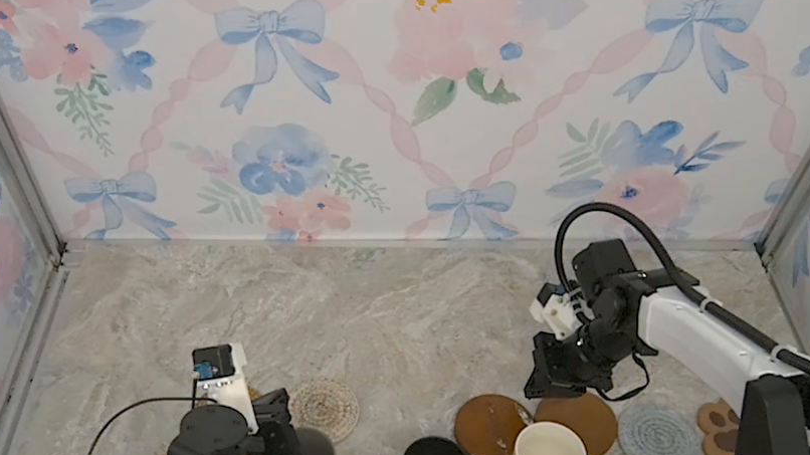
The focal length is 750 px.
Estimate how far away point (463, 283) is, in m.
1.185
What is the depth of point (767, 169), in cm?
115.0
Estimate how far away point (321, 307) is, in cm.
115.3
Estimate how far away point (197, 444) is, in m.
0.612
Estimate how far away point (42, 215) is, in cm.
119.4
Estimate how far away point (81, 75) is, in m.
1.032
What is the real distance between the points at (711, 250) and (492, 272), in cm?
36.7
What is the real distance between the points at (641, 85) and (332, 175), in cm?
46.5
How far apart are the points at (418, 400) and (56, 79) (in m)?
0.667
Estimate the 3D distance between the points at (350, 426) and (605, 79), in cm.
59.4
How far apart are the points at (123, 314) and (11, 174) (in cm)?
26.0
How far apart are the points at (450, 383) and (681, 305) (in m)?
0.417
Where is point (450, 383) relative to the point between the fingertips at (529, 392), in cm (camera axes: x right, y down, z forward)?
-9.4, -0.6, 7.9
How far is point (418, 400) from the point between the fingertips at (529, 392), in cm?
15.5
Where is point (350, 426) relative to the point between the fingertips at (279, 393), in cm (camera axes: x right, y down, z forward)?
7.3, 6.2, 18.1
